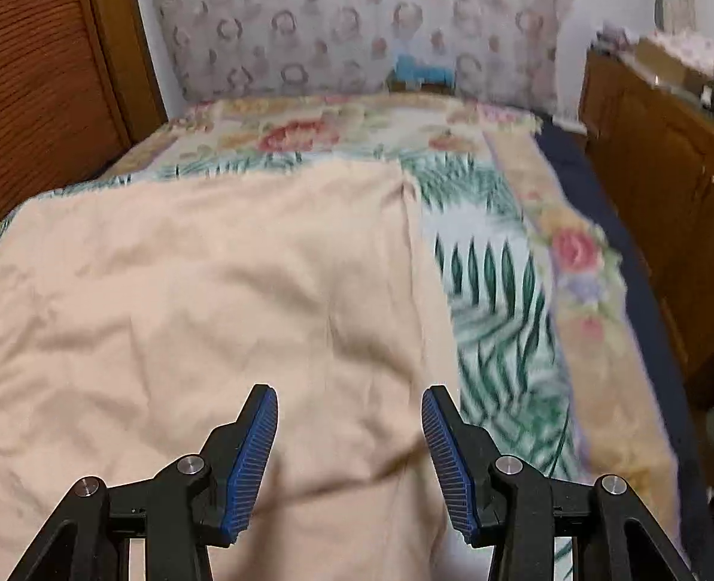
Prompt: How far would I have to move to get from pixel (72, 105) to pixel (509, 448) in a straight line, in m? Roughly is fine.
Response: 1.39m.

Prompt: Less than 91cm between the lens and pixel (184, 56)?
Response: No.

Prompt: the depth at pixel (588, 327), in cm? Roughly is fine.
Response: 54cm.

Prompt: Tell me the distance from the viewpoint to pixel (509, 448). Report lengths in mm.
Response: 187mm.

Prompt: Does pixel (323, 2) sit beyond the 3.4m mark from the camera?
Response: No.

